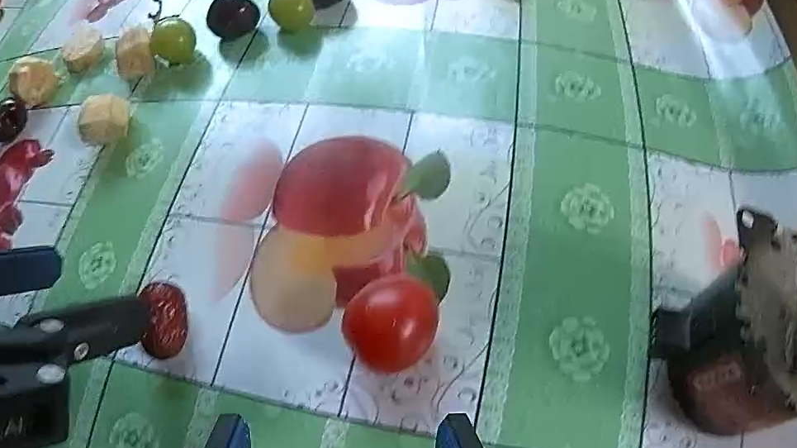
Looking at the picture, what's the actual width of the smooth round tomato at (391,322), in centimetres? roughly 3.1 cm
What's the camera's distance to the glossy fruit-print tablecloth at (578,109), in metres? roughly 0.202 m
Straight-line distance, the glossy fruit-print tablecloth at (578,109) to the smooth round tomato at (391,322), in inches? roughly 5.5 in
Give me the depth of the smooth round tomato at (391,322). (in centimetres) roughly 15.7 cm
